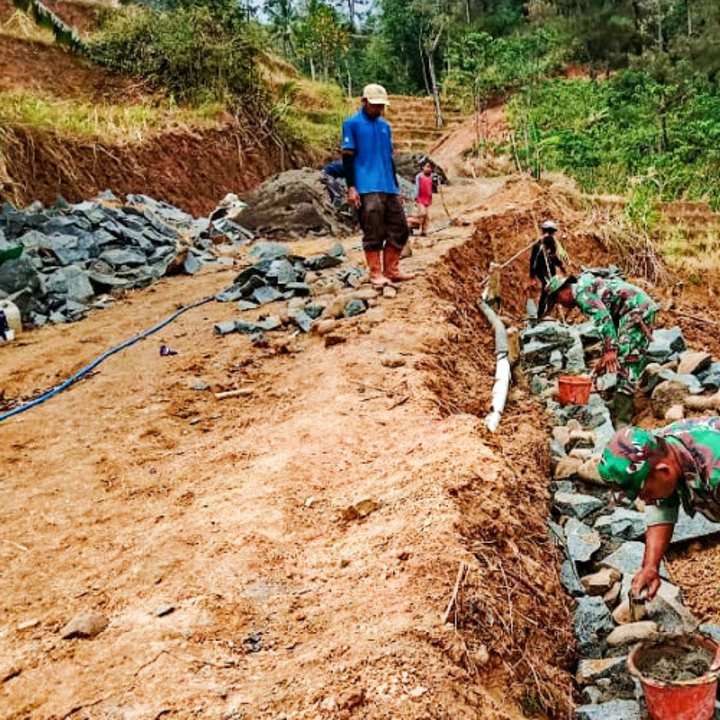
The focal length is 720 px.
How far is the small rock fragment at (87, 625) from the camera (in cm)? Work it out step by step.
Edge pixels: (62, 628), (107, 626)
Real size ≈ 15.1 cm
Size in the image = sqrt((107 - 62)^2 + (628 - 626)^2) = 45 px
Distance from the camera = focal length * real size / size in the image = 720 * 15.1 / 45 = 241.6 cm
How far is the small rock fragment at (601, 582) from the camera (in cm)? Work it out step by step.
Edge pixels: (585, 590), (621, 574)
Real size ≈ 18.2 cm
Size in the image = sqrt((621 - 585)^2 + (590 - 574)^2) = 39 px
Distance from the camera = focal length * real size / size in the image = 720 * 18.2 / 39 = 336.0 cm
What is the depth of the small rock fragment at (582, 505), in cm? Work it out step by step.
Edge pixels: (553, 499), (603, 507)
Real size ≈ 28.1 cm
Size in the image = sqrt((603 - 553)^2 + (507 - 499)^2) = 51 px
Distance from the camera = focal length * real size / size in the image = 720 * 28.1 / 51 = 396.7 cm
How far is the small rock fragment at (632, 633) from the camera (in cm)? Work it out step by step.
Edge pixels: (606, 637), (658, 628)
Real size ≈ 21.0 cm
Size in the image = sqrt((658 - 606)^2 + (637 - 628)^2) = 53 px
Distance from the camera = focal length * real size / size in the image = 720 * 21.0 / 53 = 285.3 cm
